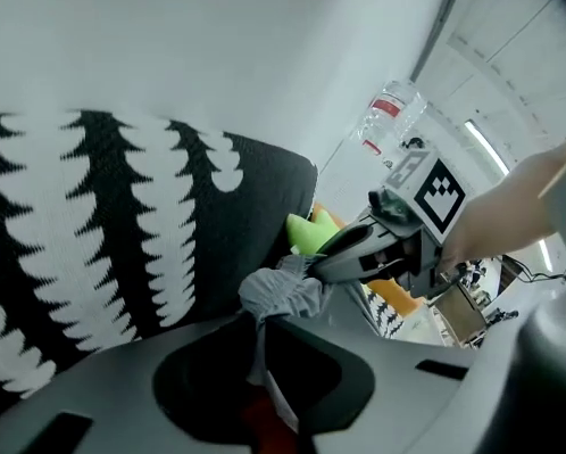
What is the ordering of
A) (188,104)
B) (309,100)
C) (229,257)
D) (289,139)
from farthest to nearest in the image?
(289,139)
(309,100)
(229,257)
(188,104)

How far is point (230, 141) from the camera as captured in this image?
5.85 inches

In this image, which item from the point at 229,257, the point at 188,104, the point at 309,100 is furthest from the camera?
the point at 309,100

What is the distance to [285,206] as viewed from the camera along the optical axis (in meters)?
0.34

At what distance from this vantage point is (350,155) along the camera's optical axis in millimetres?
848

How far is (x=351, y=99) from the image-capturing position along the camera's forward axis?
48.4 centimetres

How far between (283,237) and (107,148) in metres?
0.37

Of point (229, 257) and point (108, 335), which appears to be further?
point (229, 257)

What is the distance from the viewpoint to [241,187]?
171mm

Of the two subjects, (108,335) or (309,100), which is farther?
(309,100)

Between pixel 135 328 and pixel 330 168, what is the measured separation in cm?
97.4

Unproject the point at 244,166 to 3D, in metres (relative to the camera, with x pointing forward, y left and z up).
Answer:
(0.171, 0.039, 0.064)

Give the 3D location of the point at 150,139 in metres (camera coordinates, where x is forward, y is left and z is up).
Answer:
(0.075, 0.075, 0.052)

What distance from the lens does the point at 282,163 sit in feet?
0.89

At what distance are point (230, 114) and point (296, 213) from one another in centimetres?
29.0

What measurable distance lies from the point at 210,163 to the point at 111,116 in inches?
2.99

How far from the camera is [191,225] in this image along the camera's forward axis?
119 millimetres

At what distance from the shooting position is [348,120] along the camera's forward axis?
0.65m

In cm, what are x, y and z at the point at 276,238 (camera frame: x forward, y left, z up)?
(36.2, 1.3, -2.4)

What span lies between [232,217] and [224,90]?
131mm

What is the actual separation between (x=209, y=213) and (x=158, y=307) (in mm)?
91

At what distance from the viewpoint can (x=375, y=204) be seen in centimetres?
21.0
